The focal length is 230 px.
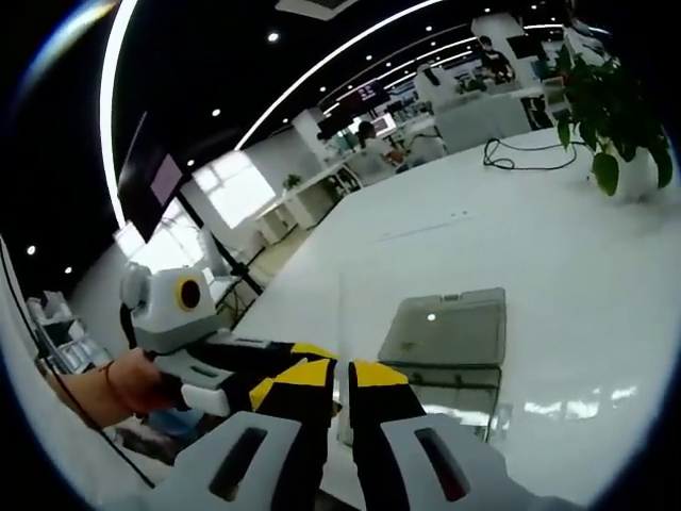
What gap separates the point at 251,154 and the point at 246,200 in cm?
139.1

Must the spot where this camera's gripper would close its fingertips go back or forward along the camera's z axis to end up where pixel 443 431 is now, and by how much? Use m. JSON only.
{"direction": "back", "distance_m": 0.076}

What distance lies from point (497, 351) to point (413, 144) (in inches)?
103.66

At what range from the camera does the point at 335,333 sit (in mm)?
428

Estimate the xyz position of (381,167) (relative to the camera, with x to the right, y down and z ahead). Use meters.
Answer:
(0.394, -0.909, 2.048)

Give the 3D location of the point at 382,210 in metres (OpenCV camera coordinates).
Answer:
(0.153, -0.186, 0.807)

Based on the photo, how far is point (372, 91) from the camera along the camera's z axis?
208.0 cm

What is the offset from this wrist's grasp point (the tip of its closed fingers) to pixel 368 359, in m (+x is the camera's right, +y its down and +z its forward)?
(0.040, 0.096, 0.209)

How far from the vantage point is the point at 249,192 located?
16.753 ft

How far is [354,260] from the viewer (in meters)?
0.62

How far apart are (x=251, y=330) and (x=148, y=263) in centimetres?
459.3

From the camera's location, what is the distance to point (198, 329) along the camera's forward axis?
158mm

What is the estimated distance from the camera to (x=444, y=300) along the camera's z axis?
30.3 centimetres

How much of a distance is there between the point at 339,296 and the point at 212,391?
16.96 inches

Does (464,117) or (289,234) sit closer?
(464,117)

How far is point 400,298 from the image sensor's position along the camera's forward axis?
403 mm

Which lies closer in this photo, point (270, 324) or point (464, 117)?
point (270, 324)

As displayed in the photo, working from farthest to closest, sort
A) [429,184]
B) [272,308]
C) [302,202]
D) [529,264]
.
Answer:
1. [302,202]
2. [429,184]
3. [272,308]
4. [529,264]

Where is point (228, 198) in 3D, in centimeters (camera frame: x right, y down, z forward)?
(-267.7, -147.4, 473.1)

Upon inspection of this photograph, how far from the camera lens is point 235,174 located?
4.89 meters

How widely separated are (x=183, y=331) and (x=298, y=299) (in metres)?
0.49

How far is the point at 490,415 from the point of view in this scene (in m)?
0.16

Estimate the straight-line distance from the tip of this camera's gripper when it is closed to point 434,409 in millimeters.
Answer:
177

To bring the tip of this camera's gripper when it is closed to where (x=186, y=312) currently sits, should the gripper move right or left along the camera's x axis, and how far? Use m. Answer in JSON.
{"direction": "left", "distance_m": 0.126}

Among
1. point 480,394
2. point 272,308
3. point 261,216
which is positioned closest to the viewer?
point 480,394

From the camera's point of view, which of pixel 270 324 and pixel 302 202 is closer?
pixel 270 324

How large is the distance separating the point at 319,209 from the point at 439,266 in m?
3.91
